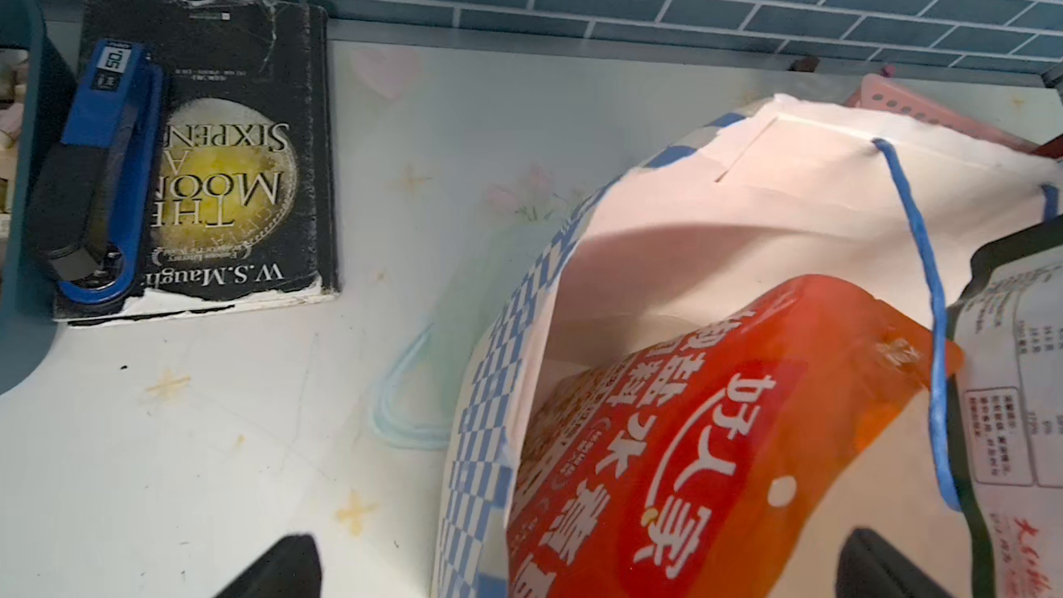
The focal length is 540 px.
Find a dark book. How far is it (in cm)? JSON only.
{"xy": [242, 208], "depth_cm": 35.2}
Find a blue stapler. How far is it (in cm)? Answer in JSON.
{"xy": [87, 208], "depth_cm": 28.2}
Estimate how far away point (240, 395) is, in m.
0.34
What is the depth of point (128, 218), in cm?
32.3
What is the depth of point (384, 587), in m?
0.32
